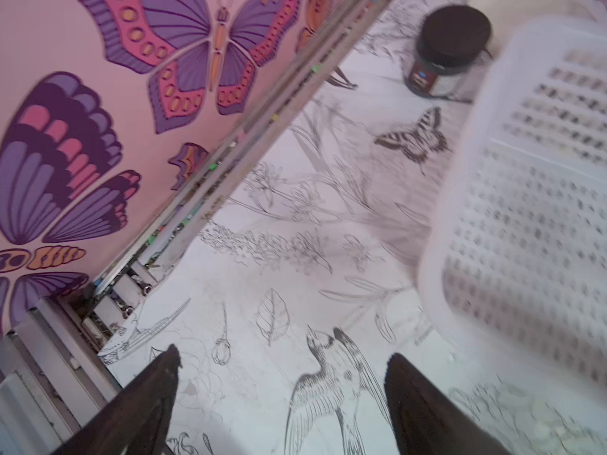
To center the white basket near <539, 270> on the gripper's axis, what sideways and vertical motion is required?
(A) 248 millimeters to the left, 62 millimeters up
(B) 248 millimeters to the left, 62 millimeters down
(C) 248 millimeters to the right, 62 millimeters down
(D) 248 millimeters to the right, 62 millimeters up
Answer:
(C)
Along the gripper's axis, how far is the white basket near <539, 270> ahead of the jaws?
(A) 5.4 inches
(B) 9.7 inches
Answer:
(A)
